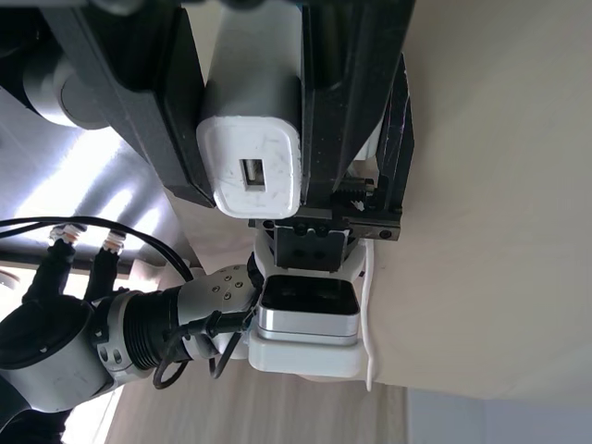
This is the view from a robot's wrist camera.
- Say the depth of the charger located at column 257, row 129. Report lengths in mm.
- It's about 72 millimetres away.
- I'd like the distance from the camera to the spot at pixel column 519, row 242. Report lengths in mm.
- 267 millimetres.
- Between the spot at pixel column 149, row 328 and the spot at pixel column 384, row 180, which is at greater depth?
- That's the spot at pixel column 149, row 328.
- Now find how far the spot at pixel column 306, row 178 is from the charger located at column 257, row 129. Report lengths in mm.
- That's roughly 16 millimetres.
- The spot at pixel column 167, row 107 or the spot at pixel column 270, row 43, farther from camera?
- I'd go with the spot at pixel column 270, row 43.
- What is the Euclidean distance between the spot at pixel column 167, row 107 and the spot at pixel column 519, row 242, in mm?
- About 279 millimetres apart.
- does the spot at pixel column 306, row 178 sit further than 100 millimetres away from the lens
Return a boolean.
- False
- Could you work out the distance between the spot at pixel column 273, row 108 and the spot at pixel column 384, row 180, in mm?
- Roughly 115 millimetres in a straight line.
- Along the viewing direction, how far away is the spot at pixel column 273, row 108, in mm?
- Roughly 72 millimetres.
